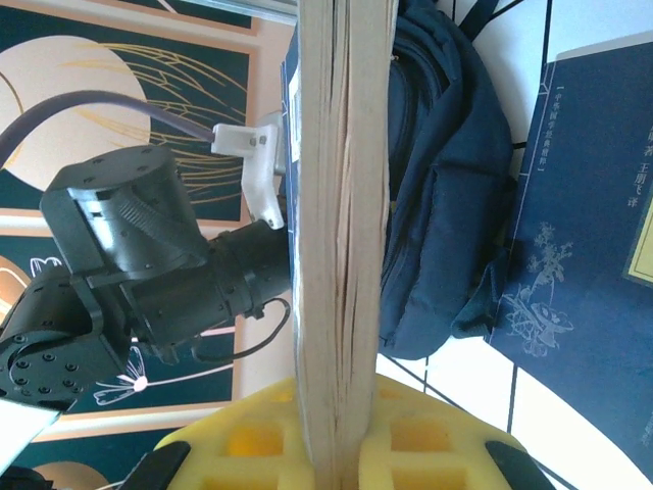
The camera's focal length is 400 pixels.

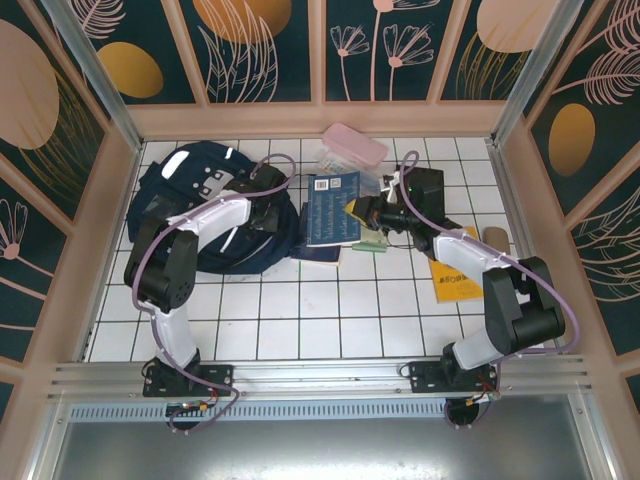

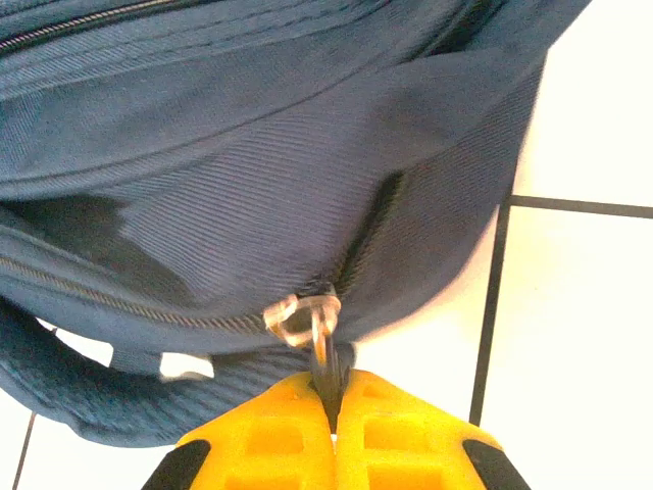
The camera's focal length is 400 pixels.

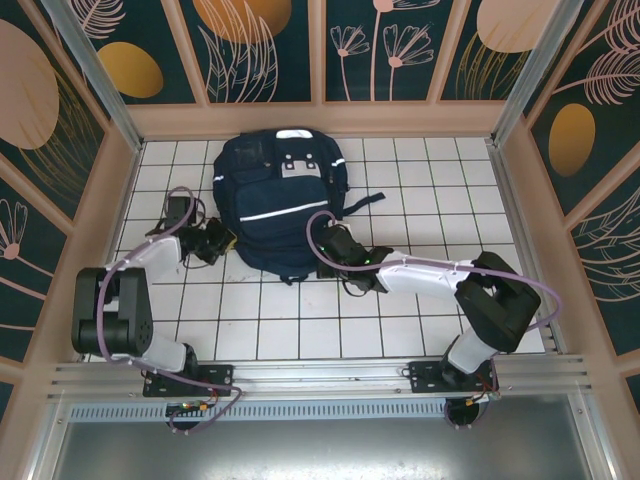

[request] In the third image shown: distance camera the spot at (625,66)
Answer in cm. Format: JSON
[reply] {"answer_cm": 13.9}
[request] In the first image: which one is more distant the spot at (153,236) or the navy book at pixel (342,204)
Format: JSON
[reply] {"answer": "spot at (153,236)"}
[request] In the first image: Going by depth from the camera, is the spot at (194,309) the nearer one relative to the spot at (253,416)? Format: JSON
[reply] {"answer": false}
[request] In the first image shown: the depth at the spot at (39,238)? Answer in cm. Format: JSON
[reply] {"answer_cm": 64.4}
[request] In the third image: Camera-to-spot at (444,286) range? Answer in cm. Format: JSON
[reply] {"answer_cm": 14.2}
